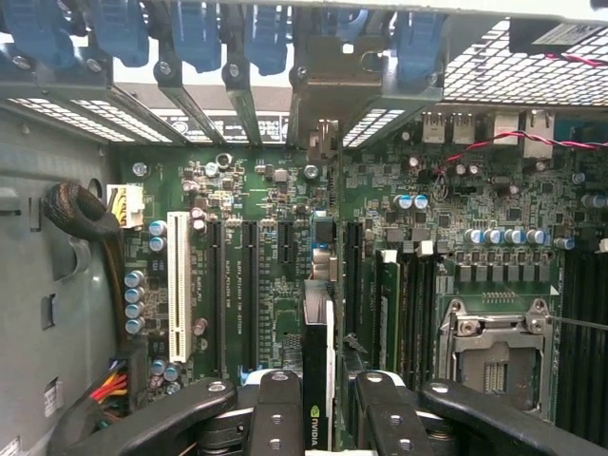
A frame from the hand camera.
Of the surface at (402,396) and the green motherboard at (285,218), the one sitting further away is the green motherboard at (285,218).
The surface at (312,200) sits 0.23m from the camera.
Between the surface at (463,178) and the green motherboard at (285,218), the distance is 0.11m.
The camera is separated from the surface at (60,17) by 0.10m.
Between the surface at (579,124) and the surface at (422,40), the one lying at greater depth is the surface at (579,124).
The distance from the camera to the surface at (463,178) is 0.23m.
